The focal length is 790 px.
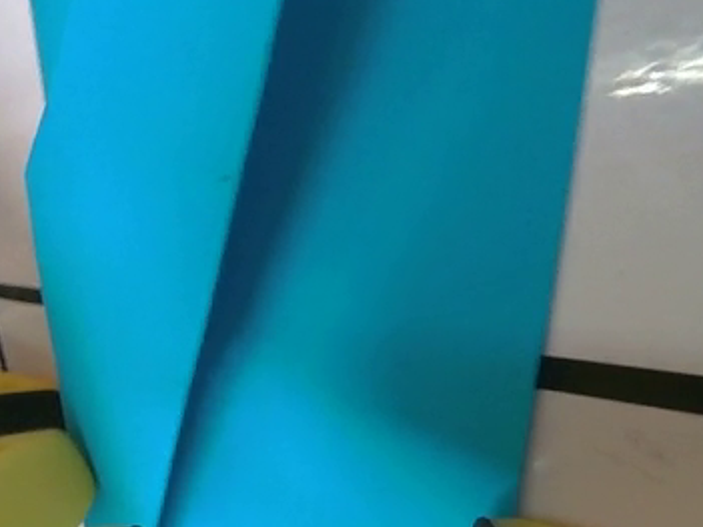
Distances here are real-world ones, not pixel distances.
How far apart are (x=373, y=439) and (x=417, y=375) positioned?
0.013 metres

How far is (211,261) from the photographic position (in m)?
0.106

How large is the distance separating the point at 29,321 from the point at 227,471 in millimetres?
74

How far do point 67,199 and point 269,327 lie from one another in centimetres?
4.1

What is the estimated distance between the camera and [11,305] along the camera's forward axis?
178 mm

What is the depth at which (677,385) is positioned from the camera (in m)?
0.077

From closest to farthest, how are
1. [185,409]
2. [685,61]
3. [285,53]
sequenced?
[685,61] < [285,53] < [185,409]

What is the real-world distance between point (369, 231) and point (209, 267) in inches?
0.97

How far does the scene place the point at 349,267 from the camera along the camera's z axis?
0.323 feet

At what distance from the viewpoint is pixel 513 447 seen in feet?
0.296

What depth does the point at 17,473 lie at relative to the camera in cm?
13.2

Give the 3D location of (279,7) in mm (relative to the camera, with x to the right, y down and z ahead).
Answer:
(-8, -29, 89)

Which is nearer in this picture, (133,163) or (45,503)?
(133,163)

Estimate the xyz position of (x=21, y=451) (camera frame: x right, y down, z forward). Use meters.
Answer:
(-0.058, 0.033, 0.134)

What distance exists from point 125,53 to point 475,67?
49 mm

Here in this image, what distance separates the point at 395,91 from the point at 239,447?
0.062m

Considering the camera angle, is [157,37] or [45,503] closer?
[157,37]

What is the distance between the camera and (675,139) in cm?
7.1

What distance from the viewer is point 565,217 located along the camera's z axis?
8.0cm

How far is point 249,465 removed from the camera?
122 millimetres

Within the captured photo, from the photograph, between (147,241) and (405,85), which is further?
(147,241)

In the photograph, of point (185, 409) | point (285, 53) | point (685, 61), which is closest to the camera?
point (685, 61)

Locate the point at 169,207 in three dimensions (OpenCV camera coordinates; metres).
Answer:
(-0.025, -0.008, 0.108)
